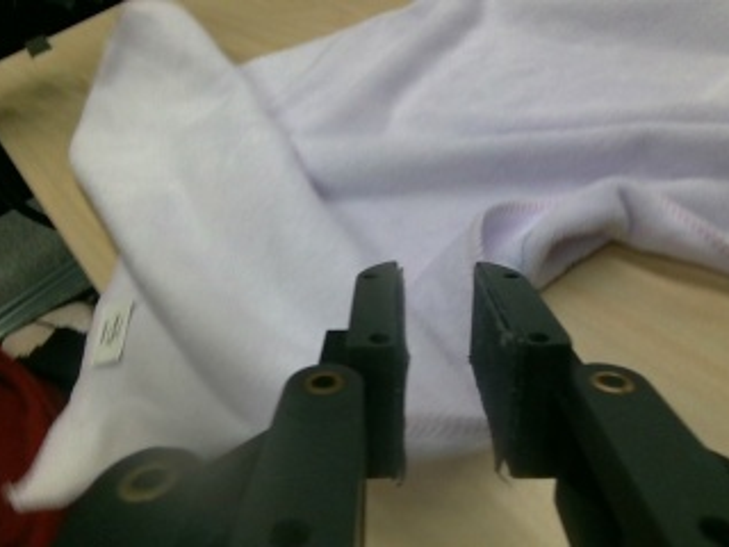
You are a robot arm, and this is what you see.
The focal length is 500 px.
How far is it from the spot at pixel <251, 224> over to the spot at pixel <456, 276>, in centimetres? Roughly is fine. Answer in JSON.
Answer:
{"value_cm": 10}
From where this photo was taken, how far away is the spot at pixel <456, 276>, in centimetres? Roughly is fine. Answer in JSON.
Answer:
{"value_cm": 18}
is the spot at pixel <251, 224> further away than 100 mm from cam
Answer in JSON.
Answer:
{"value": true}
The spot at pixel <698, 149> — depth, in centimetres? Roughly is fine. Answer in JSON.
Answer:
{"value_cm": 19}
